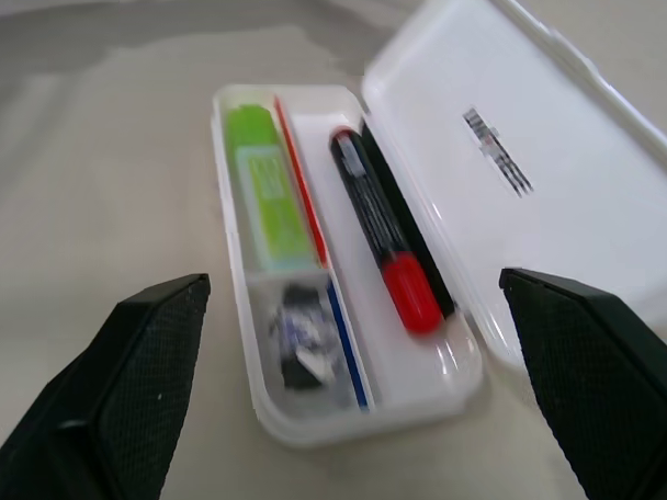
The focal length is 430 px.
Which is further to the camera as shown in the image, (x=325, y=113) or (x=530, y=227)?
(x=325, y=113)

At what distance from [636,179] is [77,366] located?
170 mm

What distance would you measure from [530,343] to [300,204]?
0.138m

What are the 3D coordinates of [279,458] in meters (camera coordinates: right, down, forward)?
(-0.018, 0.070, 0.144)

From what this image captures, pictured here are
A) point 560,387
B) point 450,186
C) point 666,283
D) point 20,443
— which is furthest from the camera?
point 450,186

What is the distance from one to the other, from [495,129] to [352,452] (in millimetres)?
146

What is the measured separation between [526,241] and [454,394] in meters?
0.066

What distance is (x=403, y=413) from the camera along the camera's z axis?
15.9 cm

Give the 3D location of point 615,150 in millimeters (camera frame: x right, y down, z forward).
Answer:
(100, -35, 155)

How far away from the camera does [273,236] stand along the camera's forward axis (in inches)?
7.51

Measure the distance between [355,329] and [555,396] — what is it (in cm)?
10.6

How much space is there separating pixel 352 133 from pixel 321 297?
0.325ft

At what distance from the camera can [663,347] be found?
0.065m

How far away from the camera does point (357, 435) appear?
0.500ft

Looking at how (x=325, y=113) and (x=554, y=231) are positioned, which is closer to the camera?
(x=554, y=231)

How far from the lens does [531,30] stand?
190mm

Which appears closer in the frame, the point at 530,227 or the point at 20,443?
the point at 20,443

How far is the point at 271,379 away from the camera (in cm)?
16.2

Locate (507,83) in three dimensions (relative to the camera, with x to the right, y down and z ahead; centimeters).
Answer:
(7.7, -7.4, 19.3)

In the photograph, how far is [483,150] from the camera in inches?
7.70

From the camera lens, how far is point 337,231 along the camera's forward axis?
21.1 cm

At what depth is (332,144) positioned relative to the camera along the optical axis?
0.233 meters

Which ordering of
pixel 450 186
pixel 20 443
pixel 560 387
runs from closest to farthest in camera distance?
pixel 20 443, pixel 560 387, pixel 450 186
